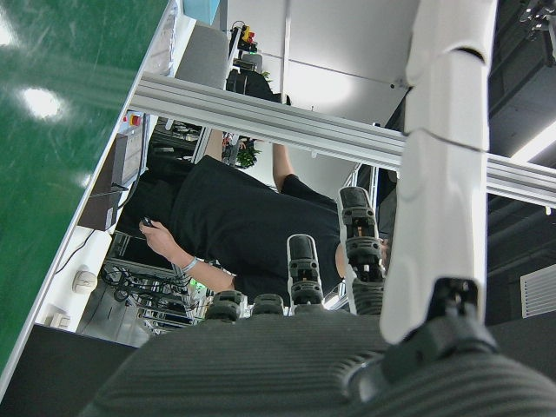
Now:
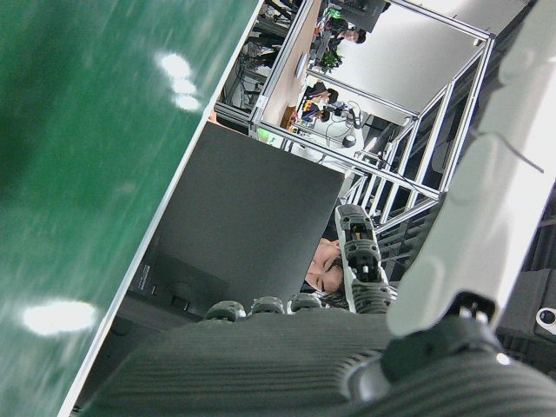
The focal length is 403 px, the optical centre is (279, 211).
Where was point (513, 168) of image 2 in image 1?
moved
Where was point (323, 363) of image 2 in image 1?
on the gripper
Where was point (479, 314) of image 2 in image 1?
on the gripper
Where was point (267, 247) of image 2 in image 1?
out of view
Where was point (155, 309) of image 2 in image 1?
out of view
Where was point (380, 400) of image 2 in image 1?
on the gripper
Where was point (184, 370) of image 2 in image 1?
on the gripper
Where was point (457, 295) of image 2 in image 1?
on the gripper
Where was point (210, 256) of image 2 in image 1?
out of view
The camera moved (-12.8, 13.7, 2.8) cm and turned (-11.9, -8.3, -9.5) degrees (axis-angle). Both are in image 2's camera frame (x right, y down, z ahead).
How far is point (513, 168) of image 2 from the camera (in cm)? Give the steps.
In image 1: it moved, so can't triangulate
Depth ≈ 7.1 cm
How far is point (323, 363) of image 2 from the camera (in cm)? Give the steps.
In image 1: it moves with the camera, so can't triangulate
Depth ≈ 7.9 cm
